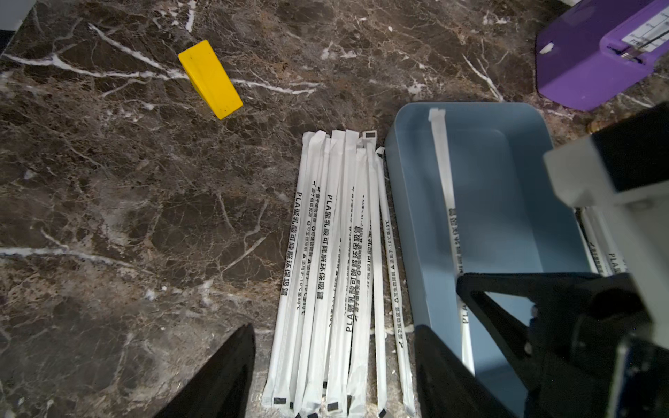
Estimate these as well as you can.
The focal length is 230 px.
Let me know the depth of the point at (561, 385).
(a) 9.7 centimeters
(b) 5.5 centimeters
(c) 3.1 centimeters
a
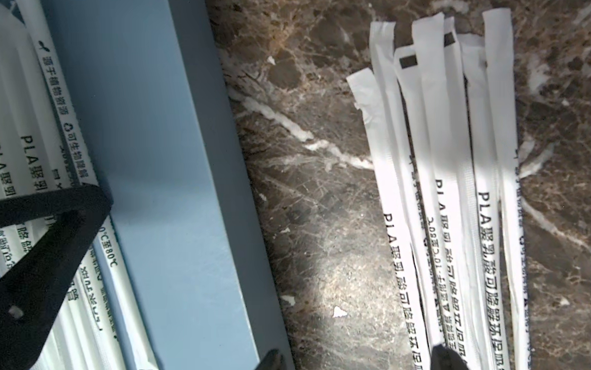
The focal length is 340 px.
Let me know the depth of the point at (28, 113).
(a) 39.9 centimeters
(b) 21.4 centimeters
b
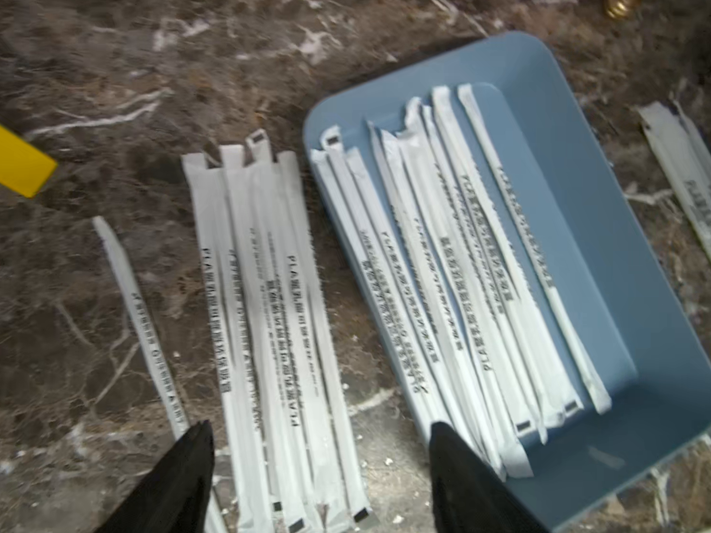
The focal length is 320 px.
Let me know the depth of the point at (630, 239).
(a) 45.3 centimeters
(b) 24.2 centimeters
b
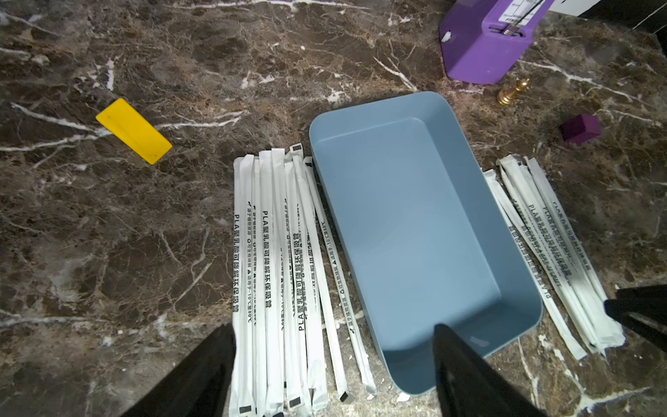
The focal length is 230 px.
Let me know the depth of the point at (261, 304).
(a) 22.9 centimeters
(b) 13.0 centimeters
a
